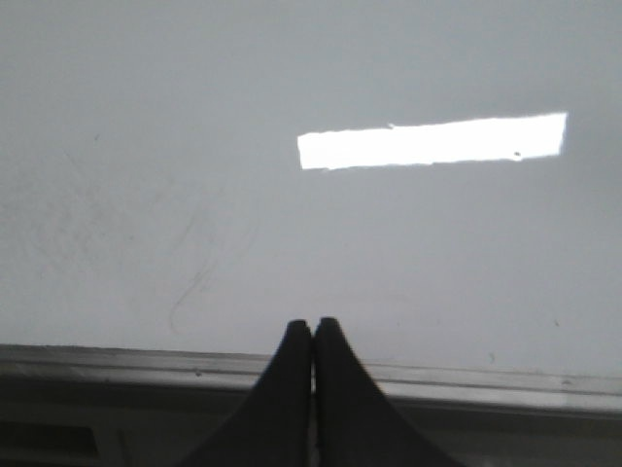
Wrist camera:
The real-world distance between the point at column 202, row 80 and the point at column 249, row 49 is approximately 3.9 cm.
The real-world distance between the board at pixel column 193, row 243 and the point at column 530, row 413 is approximately 21.0 cm.
The real-world distance between the point at column 474, row 20 and the point at column 456, row 98 is approximately 5.5 cm.
The real-world distance between the point at column 337, row 23 and the point at column 58, row 359 is approximately 28.0 cm.
From where the picture was taken, the point at column 337, row 23 is about 32.6 cm away.
